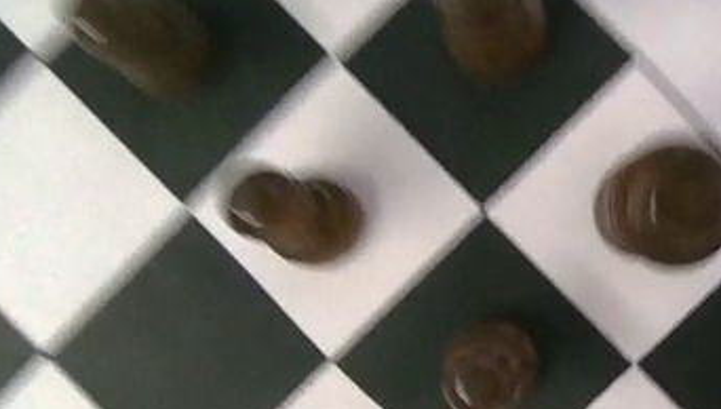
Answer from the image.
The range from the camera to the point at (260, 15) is 17.0 cm.
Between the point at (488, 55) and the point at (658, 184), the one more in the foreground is the point at (658, 184).
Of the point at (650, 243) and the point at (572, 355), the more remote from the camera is the point at (572, 355).
